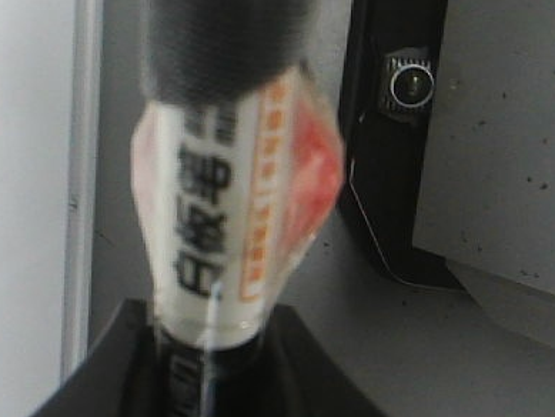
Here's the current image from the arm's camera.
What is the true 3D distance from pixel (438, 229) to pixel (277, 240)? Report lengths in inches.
Roughly 30.0 inches
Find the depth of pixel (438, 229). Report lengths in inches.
Roughly 32.8 inches
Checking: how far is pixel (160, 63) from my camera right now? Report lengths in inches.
Roughly 3.1 inches
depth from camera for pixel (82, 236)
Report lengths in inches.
Roughly 14.8 inches
